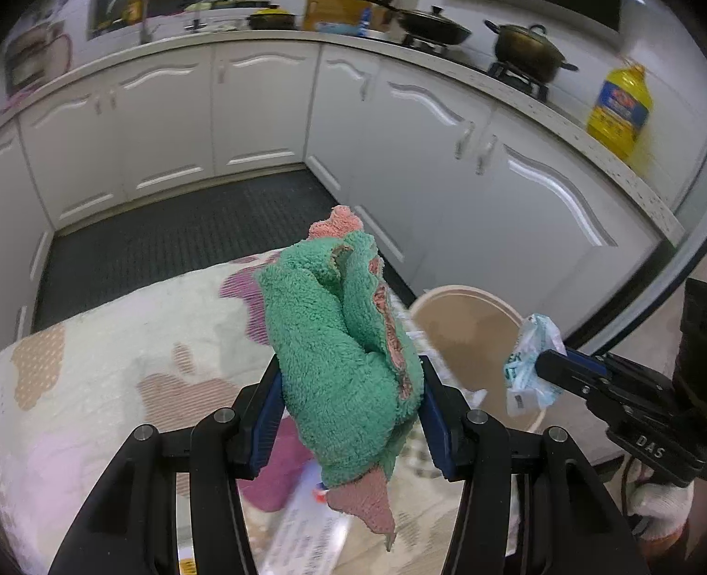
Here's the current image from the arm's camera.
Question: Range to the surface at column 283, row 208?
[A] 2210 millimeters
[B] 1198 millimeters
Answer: B

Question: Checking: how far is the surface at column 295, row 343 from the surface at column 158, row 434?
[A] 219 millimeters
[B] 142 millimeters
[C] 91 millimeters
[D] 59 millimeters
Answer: D

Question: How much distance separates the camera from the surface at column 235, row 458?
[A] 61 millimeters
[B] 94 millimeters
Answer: A

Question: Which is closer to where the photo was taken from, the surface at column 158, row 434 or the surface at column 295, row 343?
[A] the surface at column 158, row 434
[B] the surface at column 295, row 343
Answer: A

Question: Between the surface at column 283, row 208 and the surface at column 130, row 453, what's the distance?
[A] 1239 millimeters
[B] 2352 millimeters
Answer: A

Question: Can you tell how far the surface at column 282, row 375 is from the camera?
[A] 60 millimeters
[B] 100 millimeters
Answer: B

